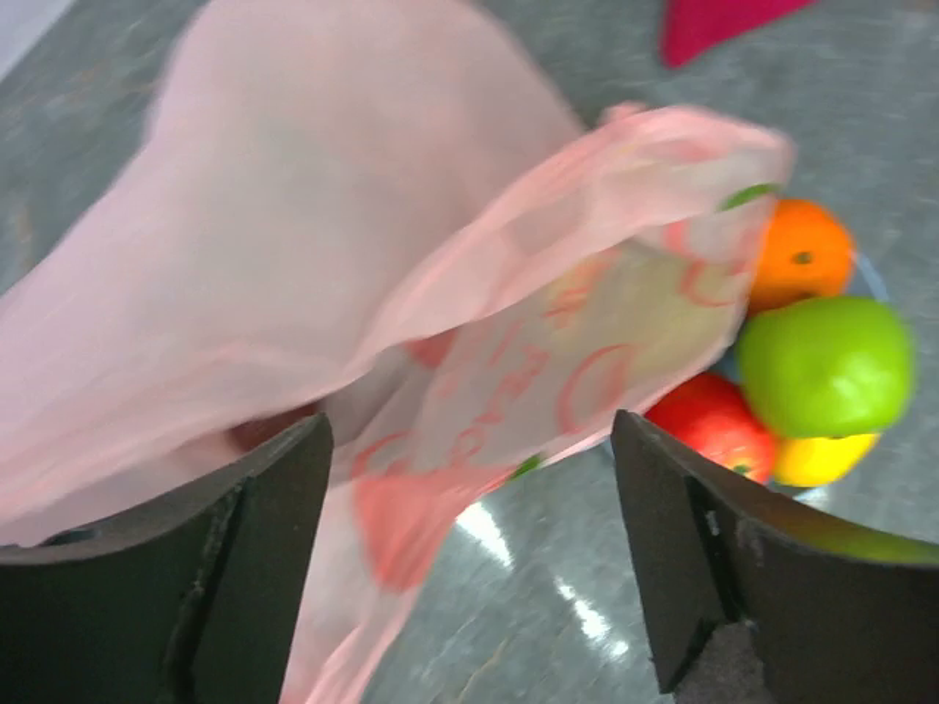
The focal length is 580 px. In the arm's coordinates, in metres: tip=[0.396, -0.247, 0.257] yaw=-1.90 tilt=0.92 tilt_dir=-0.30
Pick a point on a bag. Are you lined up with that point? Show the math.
Bag: pixel (363, 216)
Going straight down, the gripper lands at: (488, 399)
Offset right in the image ≈ -0.055 m
Offset up in the image ≈ 0.088 m
Image right, in the arm's axes = (cos(yaw), sin(yaw)) = (cos(-1.90), sin(-1.90)) = (-0.323, -0.946)
Image up, in the arm's axes = (-sin(yaw), cos(yaw)) = (0.946, -0.323)
Move = offset right × image right + offset up × image up = -0.055 × (-0.323, -0.946) + 0.088 × (0.946, -0.323) = (0.101, 0.024) m
Target = tip + move = (0.396, -0.247) + (0.101, 0.024) = (0.497, -0.223) m
Distance to move = √(0.101² + 0.024²) = 0.104 m
Lined up (within 0.02 m)? 0.104 ≥ 0.02, so no
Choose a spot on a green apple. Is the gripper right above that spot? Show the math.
Green apple: pixel (826, 363)
Going straight down, the gripper lands at: (488, 399)
Offset right in the image ≈ 0.162 m
Offset up in the image ≈ 0.018 m
Image right, in the arm's axes = (cos(yaw), sin(yaw)) = (cos(-1.90), sin(-1.90)) = (-0.323, -0.946)
Image up, in the arm's axes = (-sin(yaw), cos(yaw)) = (0.946, -0.323)
Move = offset right × image right + offset up × image up = 0.162 × (-0.323, -0.946) + 0.018 × (0.946, -0.323) = (-0.035, -0.159) m
Target = tip + move = (0.396, -0.247) + (-0.035, -0.159) = (0.361, -0.406) m
Distance to move = √((-0.035)² + (-0.159)²) = 0.163 m
Lined up (within 0.02 m)? 0.163 ≥ 0.02, so no
